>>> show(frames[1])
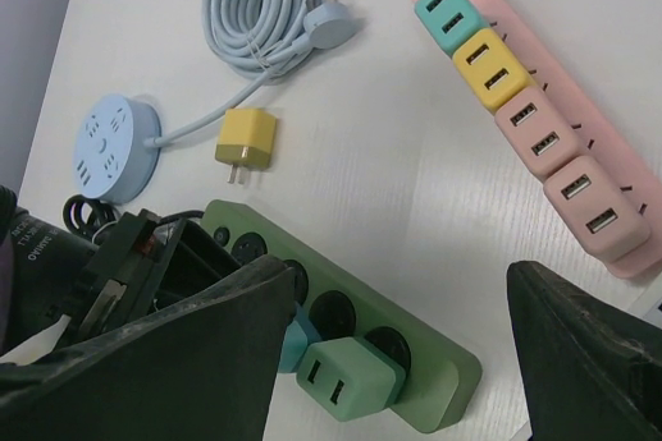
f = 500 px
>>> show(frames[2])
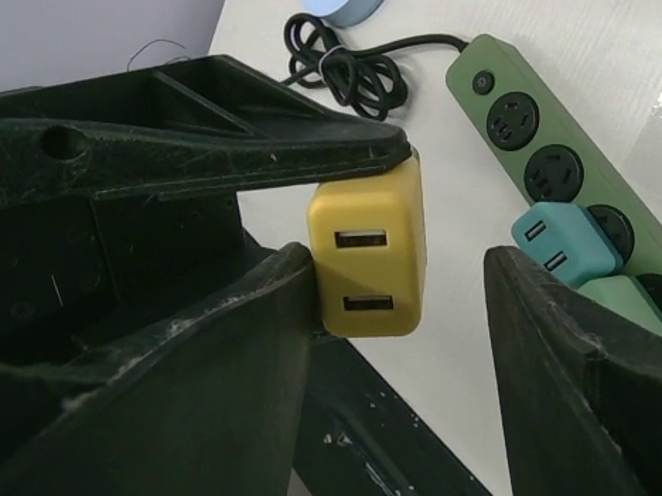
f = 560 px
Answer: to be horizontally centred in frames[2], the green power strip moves left.
